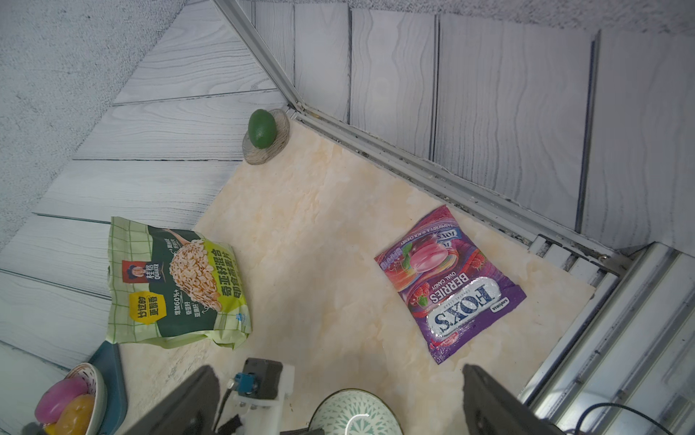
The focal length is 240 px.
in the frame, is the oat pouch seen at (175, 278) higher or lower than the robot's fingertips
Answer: In the frame, the oat pouch seen at (175, 278) appears higher than the robot's fingertips.
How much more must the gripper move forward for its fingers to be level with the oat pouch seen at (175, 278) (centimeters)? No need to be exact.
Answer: 24 centimeters forward.
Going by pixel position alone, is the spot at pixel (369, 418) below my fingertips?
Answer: Yes.
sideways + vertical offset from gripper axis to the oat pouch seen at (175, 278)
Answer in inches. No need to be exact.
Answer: Move 10 inches to the left and 6 inches down.
